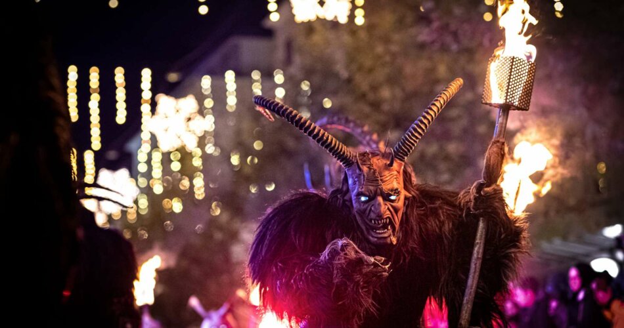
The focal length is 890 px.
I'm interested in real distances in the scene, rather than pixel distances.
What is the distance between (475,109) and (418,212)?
12.0m

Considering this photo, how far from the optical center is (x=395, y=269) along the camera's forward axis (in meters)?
5.73

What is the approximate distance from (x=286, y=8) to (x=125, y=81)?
7.25 m

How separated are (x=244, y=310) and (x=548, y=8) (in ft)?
27.2

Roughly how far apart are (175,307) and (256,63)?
15609 mm

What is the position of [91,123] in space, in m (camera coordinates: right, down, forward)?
(-6.19, -1.14, 24.95)

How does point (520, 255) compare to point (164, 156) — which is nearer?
point (520, 255)

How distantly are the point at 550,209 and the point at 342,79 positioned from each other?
219 inches

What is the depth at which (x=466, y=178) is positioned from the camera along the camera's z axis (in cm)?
1736

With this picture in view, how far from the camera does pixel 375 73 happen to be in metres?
18.6

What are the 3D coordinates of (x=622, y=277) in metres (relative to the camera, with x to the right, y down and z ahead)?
(4.43, 1.63, 12.66)

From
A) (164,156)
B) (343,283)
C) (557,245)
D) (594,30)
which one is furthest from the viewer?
(164,156)

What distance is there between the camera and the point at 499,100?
578 centimetres

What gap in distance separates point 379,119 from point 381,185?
41.8 ft

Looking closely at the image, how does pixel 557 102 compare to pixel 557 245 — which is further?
pixel 557 245

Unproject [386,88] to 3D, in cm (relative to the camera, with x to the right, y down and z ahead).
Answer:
(153, -154, 1819)

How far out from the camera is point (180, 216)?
32.8 metres

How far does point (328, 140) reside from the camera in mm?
5812

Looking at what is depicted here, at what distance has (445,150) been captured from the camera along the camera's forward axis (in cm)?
1755

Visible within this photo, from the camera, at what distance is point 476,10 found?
659 inches

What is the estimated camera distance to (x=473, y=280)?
5.64 meters

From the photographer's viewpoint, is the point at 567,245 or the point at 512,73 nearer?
the point at 512,73

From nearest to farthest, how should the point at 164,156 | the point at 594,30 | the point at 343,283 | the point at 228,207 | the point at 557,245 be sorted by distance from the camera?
the point at 343,283, the point at 594,30, the point at 557,245, the point at 228,207, the point at 164,156
